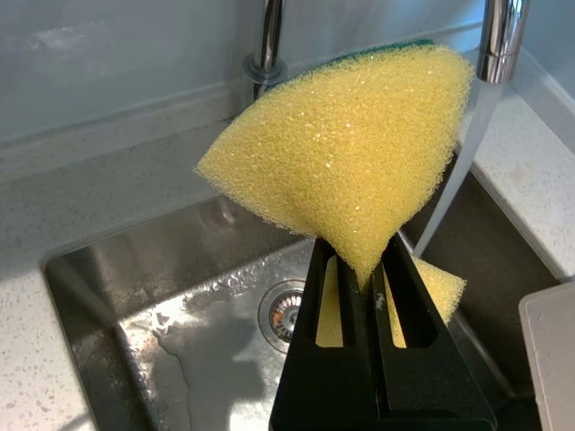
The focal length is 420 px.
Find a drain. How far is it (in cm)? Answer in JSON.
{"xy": [280, 303], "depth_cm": 57.5}
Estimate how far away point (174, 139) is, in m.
0.458
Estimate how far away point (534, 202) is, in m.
0.477
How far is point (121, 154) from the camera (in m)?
0.436
